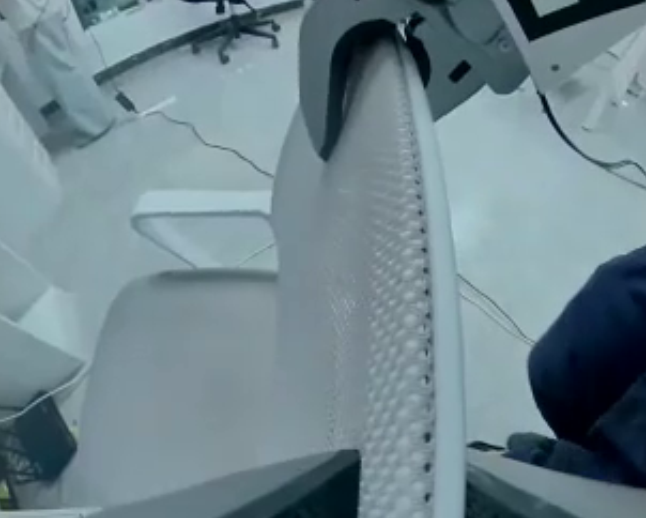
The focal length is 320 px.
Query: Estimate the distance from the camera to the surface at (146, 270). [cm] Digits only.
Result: 114.7
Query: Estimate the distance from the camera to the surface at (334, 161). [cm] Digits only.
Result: 18.3
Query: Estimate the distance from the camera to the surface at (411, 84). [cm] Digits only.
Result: 12.8
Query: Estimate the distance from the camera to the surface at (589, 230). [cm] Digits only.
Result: 107.8
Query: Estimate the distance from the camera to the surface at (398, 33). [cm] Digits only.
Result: 15.0
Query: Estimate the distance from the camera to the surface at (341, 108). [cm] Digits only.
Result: 18.1
